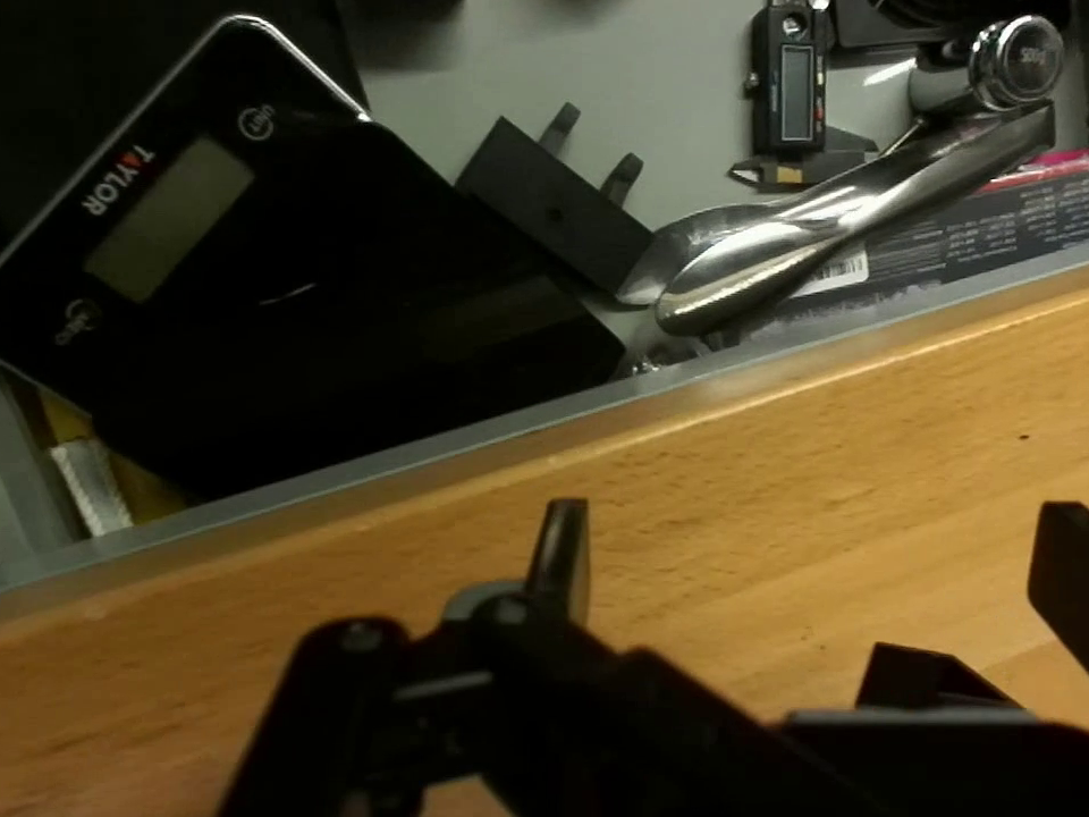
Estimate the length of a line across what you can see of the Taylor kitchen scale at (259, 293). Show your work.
Physical size ~ 14.9 cm
Opposite edges: (169, 479), (428, 166)
Size in pixels = sqrt((428 - 169)**2 + (479 - 166)**2) = 406 px
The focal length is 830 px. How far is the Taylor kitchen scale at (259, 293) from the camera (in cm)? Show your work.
Depth = focal length * physical size / size in pixels = 830 * 14.9 / 406 = 30.5 cm
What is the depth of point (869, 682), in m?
0.270
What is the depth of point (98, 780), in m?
0.207
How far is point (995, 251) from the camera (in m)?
0.385
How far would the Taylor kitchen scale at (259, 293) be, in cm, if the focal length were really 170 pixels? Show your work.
Depth = focal length * physical size / size in pixels = 170 * 14.9 / 406 = 6.2 cm
